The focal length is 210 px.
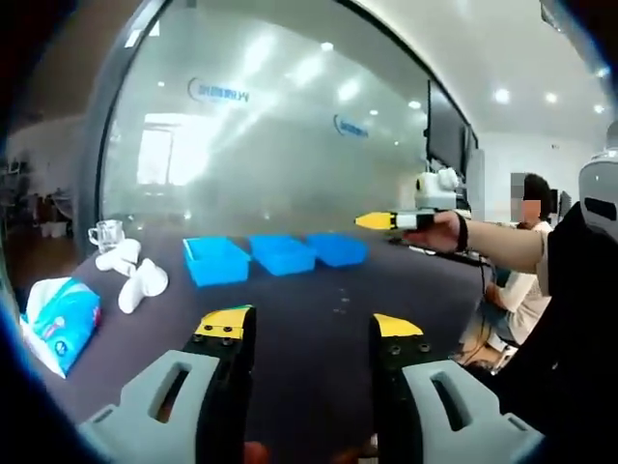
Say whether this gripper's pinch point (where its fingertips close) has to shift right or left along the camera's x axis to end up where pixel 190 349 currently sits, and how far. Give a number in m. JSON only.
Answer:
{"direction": "left", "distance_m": 0.045}

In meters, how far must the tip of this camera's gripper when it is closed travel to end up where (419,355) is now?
0.077

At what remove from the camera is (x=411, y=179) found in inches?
52.71

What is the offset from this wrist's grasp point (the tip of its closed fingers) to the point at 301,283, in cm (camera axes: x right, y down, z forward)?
(-2.4, 7.4, 28.0)

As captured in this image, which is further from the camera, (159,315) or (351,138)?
(351,138)

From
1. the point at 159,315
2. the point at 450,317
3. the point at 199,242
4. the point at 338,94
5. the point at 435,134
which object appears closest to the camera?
the point at 159,315

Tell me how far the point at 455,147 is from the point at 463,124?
299 mm

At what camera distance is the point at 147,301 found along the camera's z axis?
0.227 meters

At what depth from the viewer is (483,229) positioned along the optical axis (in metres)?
0.277

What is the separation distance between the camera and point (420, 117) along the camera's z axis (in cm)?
131.3

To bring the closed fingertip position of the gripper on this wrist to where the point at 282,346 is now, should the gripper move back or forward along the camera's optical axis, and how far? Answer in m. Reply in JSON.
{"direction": "forward", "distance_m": 0.091}

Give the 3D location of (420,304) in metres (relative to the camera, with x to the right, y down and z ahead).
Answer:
(0.203, 0.159, 0.335)

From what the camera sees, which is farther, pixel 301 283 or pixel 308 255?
pixel 308 255

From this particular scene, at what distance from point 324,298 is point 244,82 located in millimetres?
756

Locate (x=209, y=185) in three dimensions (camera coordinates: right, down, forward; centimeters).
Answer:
(-36.2, -12.7, 62.7)

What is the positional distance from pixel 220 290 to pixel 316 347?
0.669 ft

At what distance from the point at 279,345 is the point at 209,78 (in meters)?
0.801

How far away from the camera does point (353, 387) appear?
157mm

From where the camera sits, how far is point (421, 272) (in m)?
0.514

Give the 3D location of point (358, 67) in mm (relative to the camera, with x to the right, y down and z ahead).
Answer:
(243, -862, 884)

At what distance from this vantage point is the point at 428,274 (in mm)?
498

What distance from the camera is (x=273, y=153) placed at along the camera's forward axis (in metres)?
0.740

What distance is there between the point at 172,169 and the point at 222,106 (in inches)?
10.92

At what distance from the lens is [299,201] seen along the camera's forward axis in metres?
0.850

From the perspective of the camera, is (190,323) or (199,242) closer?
(190,323)

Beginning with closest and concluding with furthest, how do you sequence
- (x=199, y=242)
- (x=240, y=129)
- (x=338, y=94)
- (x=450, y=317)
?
(x=450, y=317) → (x=199, y=242) → (x=240, y=129) → (x=338, y=94)

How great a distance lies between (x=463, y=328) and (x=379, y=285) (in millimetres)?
211
